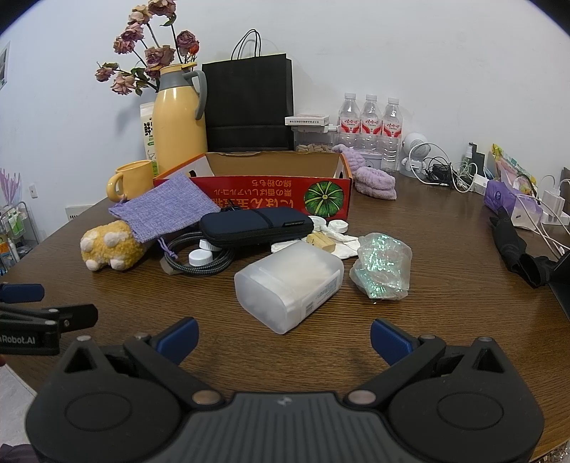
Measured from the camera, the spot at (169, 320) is 9.0 inches away.
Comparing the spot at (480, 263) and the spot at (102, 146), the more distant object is the spot at (102, 146).
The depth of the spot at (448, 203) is 20.1 inches.
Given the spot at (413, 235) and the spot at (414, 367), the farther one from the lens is the spot at (413, 235).
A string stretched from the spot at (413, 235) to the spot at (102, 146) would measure 45.6 inches.
